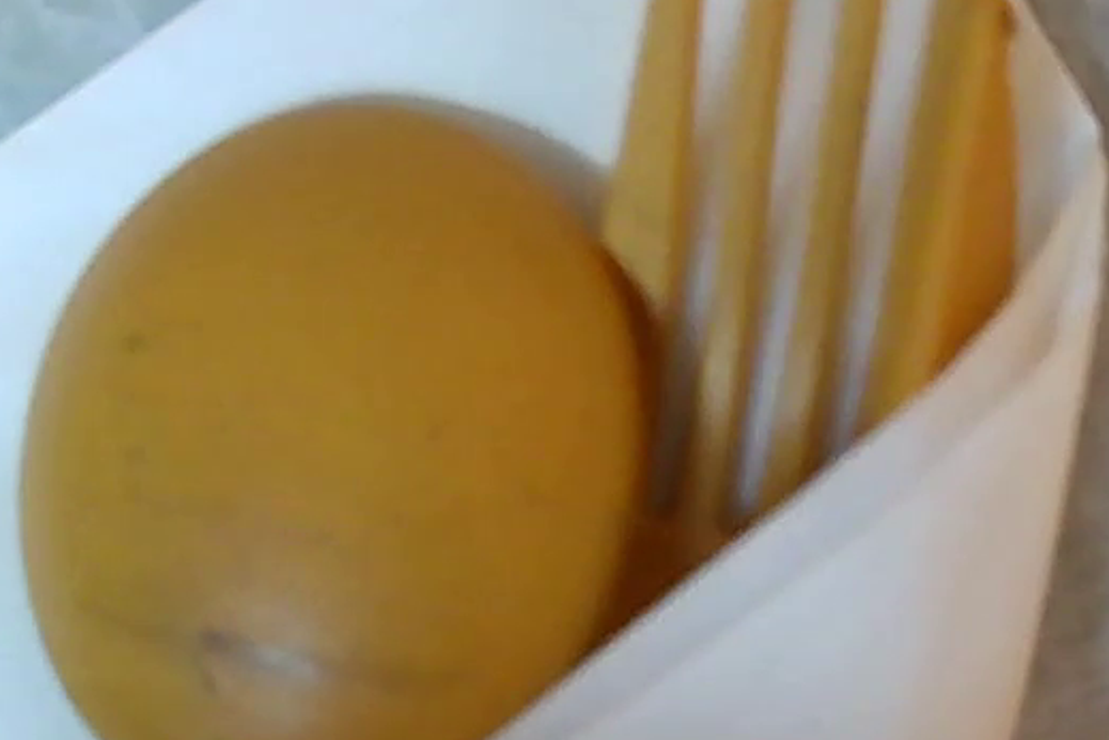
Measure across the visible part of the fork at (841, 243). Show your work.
Physical size ≈ 2.5 cm
Opposite edges: (605, 243), (1016, 243)
Size in pixels = 1016 - 605 = 411 px
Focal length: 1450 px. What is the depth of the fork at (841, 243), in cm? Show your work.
Depth = focal length × physical size / size in pixels = 1450 × 2.5 / 411 = 8.8 cm
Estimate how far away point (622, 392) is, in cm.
8.2
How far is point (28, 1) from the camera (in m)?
0.091
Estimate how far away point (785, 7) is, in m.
0.086
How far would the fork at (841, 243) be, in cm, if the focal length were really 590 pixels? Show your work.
Depth = focal length × physical size / size in pixels = 590 × 2.5 / 411 = 3.6 cm
